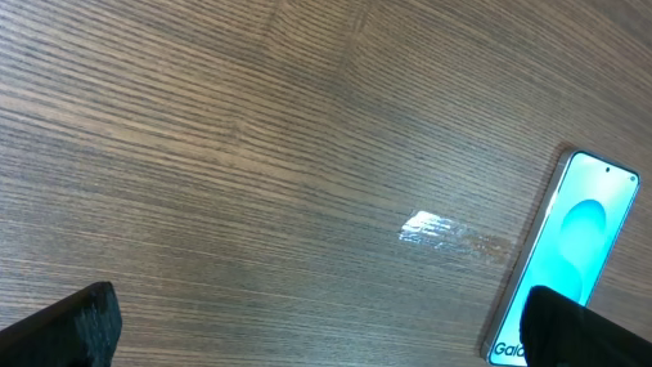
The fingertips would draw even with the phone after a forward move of one hundred fifty-one millimetres.
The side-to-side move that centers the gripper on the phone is one hundred sixty-four millimetres right.
